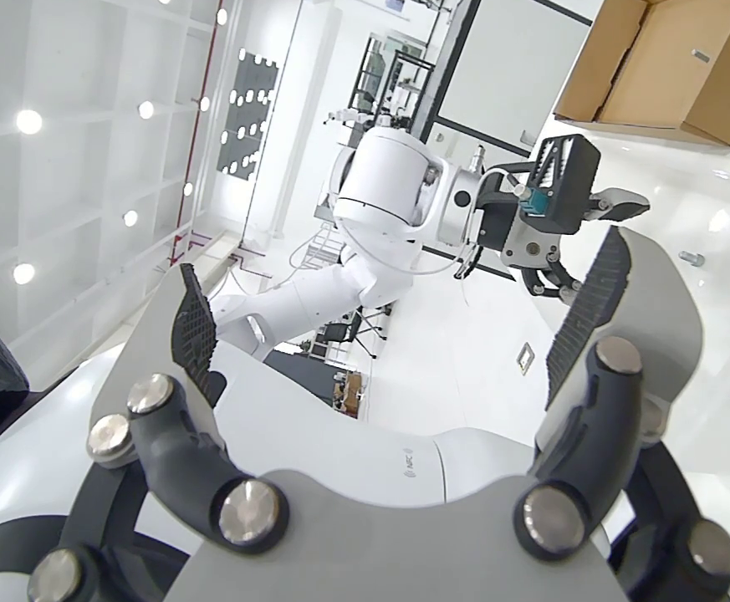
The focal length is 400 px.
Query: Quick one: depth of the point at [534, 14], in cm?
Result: 88.1
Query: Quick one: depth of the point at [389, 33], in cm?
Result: 486.3
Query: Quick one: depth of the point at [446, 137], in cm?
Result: 99.9
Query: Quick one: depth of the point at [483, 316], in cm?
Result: 263.6
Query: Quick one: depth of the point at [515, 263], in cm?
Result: 35.4
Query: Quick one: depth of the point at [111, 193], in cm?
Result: 468.2
